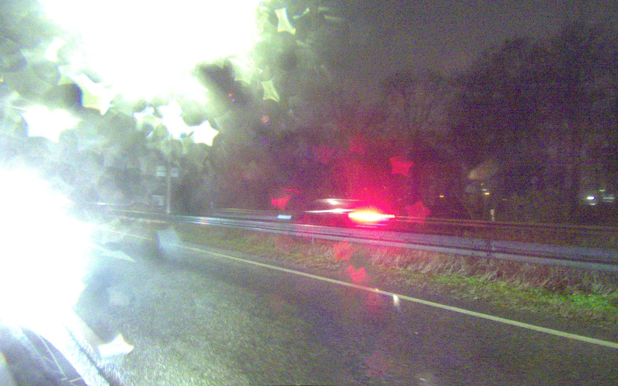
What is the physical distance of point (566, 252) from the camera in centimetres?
456

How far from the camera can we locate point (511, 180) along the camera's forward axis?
2676cm

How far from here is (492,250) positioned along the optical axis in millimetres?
5219

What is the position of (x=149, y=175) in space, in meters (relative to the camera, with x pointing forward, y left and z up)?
(47.65, 22.97, 2.42)

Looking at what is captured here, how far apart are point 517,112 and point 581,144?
645cm

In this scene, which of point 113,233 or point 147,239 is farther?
point 113,233

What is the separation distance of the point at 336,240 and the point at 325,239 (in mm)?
297

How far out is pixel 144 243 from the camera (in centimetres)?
1008

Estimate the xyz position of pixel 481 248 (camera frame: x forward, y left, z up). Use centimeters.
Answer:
(528, -292, -91)

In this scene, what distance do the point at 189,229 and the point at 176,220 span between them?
0.87 meters

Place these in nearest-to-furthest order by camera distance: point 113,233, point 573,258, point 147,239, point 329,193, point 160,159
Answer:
point 573,258
point 147,239
point 113,233
point 329,193
point 160,159

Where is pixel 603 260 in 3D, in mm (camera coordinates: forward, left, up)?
(4283, -3986, -894)

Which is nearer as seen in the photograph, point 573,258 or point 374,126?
point 573,258

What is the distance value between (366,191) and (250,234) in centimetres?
1846

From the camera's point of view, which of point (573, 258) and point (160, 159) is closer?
point (573, 258)

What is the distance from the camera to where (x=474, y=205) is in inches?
721

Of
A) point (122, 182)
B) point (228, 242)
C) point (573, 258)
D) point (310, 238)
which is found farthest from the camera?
point (122, 182)

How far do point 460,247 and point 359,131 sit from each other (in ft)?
67.4

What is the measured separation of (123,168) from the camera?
64.4m

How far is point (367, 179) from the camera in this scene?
24.2m

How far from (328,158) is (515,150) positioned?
15820 millimetres

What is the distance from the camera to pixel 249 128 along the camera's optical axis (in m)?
39.4

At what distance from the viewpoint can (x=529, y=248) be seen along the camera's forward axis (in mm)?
4903
